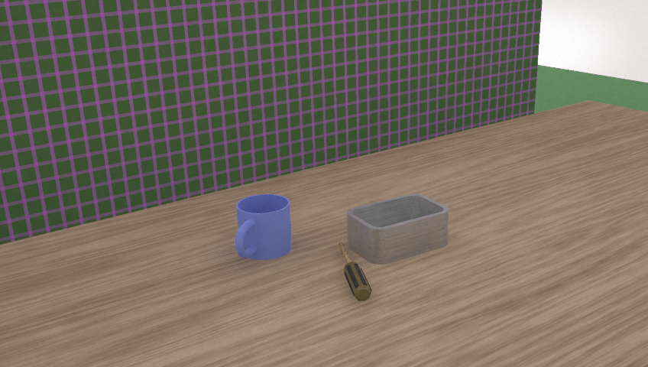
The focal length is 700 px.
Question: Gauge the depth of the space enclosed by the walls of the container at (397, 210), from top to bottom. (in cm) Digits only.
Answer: 4.2

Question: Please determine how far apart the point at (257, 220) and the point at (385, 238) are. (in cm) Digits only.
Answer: 16.4

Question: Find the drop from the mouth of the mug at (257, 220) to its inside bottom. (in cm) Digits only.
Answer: 6.1

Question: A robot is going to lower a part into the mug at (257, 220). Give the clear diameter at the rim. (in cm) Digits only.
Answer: 6.6

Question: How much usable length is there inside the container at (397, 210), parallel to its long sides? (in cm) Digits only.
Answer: 11.1

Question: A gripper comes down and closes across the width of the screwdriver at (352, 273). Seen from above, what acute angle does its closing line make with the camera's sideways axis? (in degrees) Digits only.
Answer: 9

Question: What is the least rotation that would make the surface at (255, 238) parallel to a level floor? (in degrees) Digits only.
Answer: 89

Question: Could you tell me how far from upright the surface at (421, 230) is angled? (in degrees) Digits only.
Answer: 0

